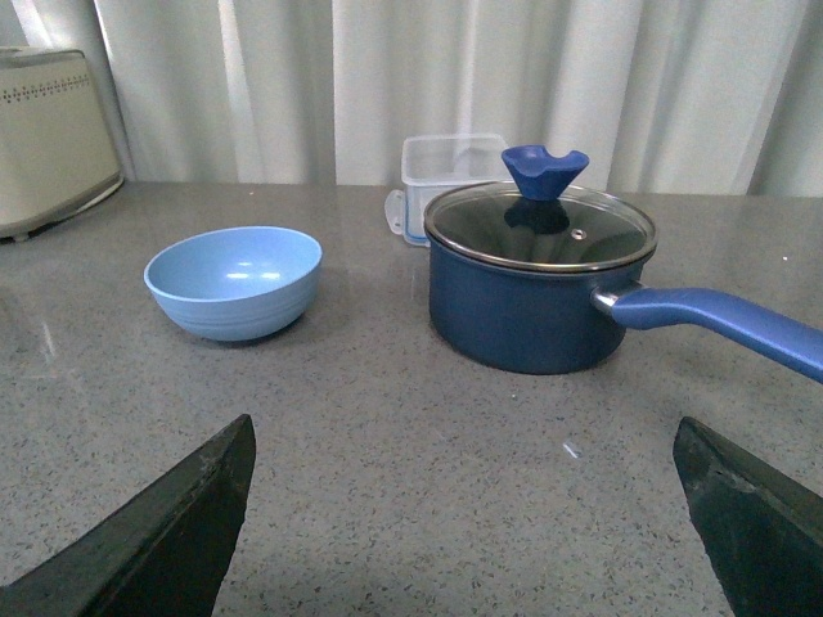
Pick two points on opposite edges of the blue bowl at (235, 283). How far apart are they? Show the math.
Real size ≈ 12.2 cm
Edges: (145, 283), (316, 283)
Size in pixels = 316 - 145 = 171 px
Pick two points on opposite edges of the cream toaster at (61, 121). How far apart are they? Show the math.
Real size ≈ 21.0 cm
Edges: (61, 50), (61, 219)
Size in pixels = 219 - 50 = 169 px
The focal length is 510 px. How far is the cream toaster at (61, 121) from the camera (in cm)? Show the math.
Distance = focal length · real size / size in pixels = 510 · 21.0 / 169 = 63.4 cm
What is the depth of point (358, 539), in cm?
25.3
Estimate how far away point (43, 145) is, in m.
0.58
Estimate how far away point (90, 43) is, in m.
0.67
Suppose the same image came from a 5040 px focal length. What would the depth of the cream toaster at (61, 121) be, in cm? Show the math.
Distance = focal length · real size / size in pixels = 5040 · 21.0 / 169 = 626.3 cm
